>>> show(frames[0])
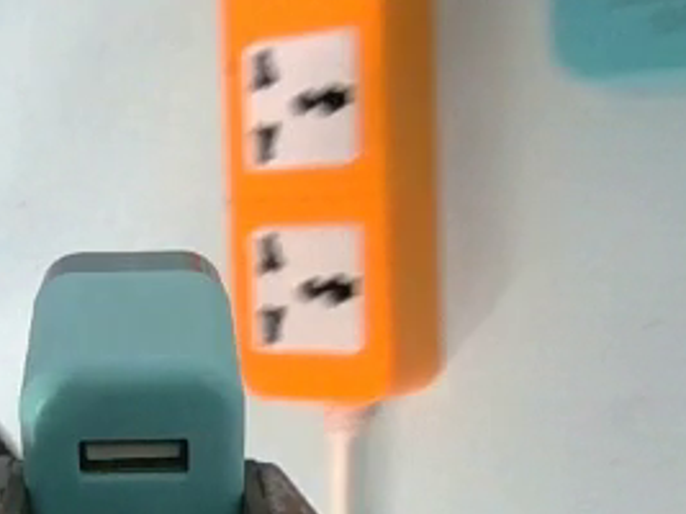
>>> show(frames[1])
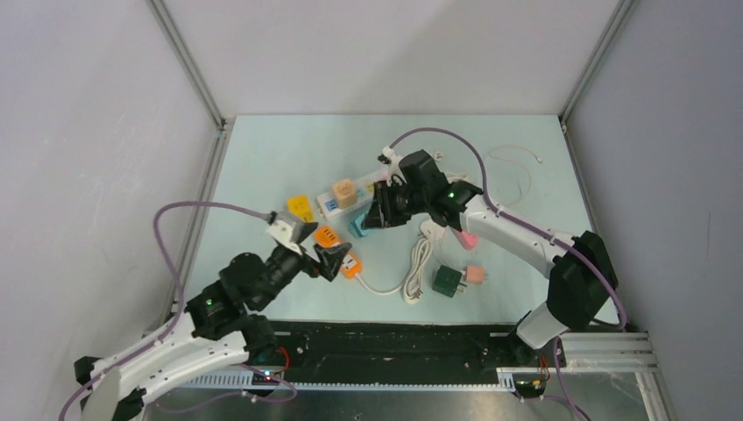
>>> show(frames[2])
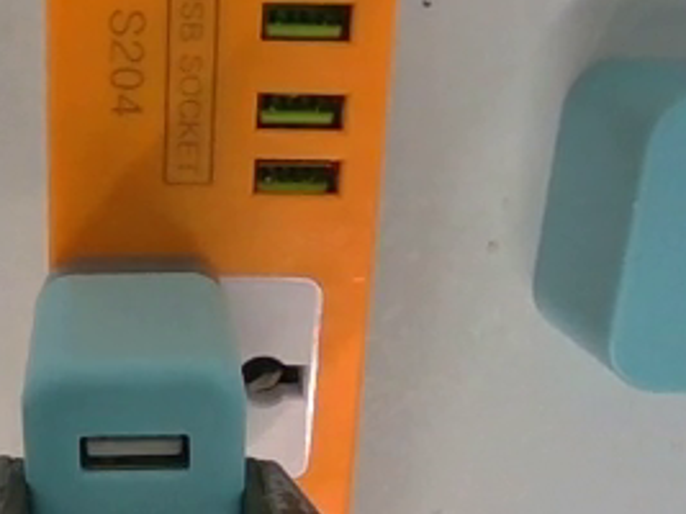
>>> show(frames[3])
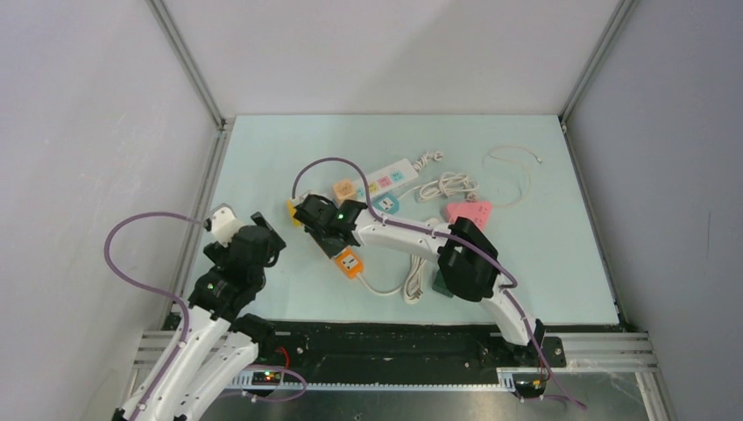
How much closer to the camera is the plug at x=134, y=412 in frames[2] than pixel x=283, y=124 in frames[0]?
18.0 centimetres.
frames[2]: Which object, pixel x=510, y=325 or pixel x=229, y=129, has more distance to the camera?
Pixel x=510, y=325.
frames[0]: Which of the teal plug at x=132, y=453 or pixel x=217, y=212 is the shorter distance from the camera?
The teal plug at x=132, y=453.
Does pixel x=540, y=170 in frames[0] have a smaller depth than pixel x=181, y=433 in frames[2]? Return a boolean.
False
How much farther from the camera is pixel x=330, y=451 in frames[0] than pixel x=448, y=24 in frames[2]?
13.4 centimetres.
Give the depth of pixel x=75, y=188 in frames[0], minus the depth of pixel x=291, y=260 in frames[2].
21.0 centimetres.
